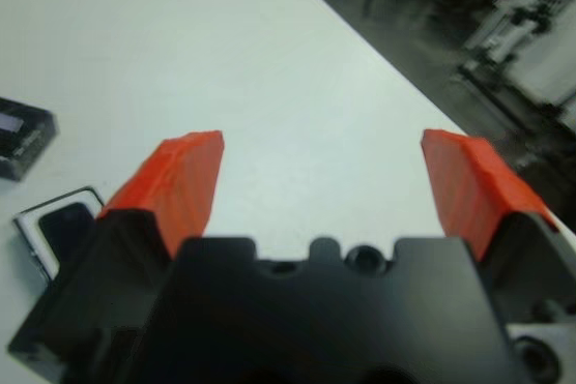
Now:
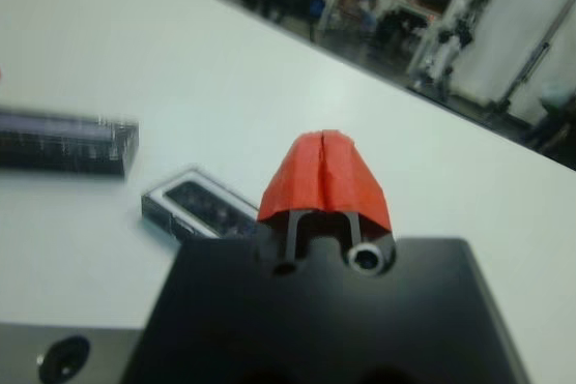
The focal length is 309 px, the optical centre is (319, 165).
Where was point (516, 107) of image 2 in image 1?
[571, 116]
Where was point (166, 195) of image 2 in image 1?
[40, 220]
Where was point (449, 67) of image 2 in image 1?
[512, 54]
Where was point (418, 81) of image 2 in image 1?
[474, 62]
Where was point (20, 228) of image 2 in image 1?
out of view
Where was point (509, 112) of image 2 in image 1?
[561, 119]
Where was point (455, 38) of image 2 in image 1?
[530, 23]
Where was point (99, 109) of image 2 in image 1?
[36, 73]
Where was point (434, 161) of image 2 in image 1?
[409, 205]
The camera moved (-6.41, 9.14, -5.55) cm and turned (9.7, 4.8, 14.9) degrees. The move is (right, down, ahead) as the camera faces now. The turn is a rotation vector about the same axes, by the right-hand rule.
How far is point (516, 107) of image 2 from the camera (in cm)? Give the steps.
In image 1: (571, 116)
Lens distortion: small
Without the rotation = (571, 116) rotated by (-9.7, -4.8, -14.9) degrees = (512, 115)
Disparity in y = 115 − 107 = 8 px, too small to triangulate
Estimated depth ≈ 310.7 cm
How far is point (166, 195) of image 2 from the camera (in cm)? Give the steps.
In image 1: (40, 220)
Lens distortion: small
Without the rotation = (40, 220) rotated by (-9.7, -4.8, -14.9) degrees = (2, 370)
Disparity in y = 370 − 195 = 175 px
Pixels from centre = 370 − 165 = 205 px
Depth = (focal length × move down − pixels from centre × move ahead) / disparity = (309 × 9.14 − 205 × (-5.55)) / 175 = (2824.26 − (-1137.75)) / 175 = 3962.01 / 175 = 22.6 cm
